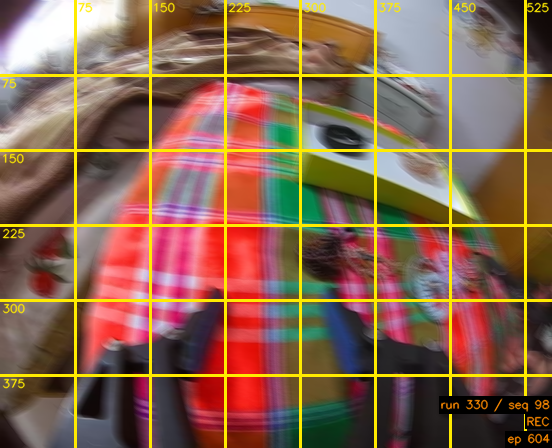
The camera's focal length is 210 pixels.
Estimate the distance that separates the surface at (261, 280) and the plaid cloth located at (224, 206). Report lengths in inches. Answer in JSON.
{"value_in": 2.6}
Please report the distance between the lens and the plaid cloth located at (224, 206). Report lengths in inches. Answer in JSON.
{"value_in": 6.3}
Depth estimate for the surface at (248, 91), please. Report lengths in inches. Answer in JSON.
{"value_in": 11.7}
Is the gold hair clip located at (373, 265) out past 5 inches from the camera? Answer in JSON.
{"value": true}
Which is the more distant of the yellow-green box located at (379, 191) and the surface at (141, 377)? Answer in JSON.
{"value": "yellow-green box located at (379, 191)"}
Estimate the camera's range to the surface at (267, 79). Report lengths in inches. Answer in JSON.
{"value_in": 17.4}
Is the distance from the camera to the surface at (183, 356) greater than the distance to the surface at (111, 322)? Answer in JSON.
{"value": false}
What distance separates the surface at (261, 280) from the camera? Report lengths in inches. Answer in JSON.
{"value_in": 5.3}
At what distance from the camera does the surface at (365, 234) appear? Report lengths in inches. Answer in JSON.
{"value_in": 6.9}
